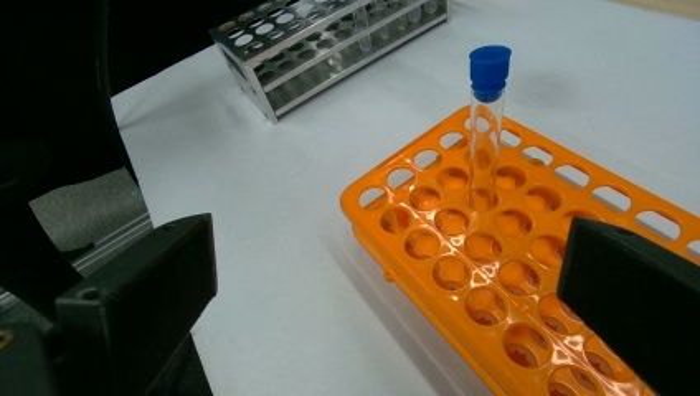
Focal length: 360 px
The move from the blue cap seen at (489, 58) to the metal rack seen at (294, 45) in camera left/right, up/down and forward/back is 11.1 cm to the left, 9.5 cm up and 20.9 cm forward.
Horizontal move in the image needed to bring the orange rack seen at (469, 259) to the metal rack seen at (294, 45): left.
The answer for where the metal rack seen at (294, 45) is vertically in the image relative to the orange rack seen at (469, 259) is up.
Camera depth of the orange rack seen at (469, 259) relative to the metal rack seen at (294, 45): closer.
